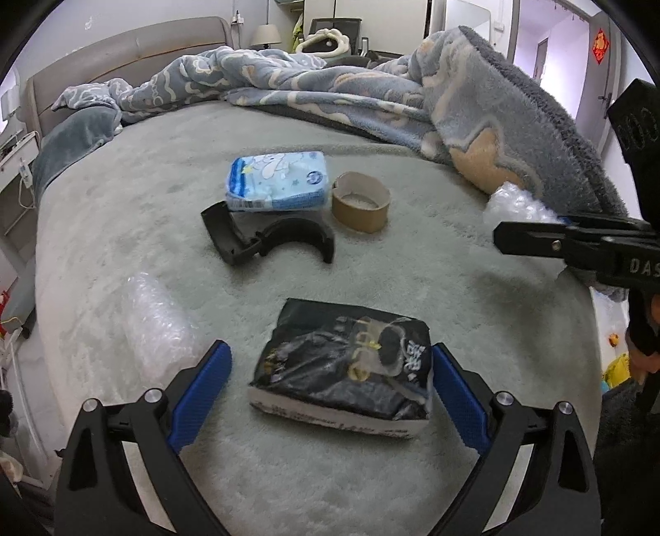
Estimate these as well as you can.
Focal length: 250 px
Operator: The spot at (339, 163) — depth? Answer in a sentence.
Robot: The range from the camera to the spot at (339, 163) is 26cm.
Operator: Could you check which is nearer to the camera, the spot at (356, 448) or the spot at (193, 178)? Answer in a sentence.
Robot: In the depth comparison of the spot at (356, 448) and the spot at (193, 178), the closer one is the spot at (356, 448).
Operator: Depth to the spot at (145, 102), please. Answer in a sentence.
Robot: The spot at (145, 102) is at a depth of 56cm.
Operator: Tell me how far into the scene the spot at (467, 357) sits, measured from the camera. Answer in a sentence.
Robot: Measured from the camera, the spot at (467, 357) is 11cm away.
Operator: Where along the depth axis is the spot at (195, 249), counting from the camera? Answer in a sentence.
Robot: Relative to the camera, the spot at (195, 249) sits at a depth of 17cm.
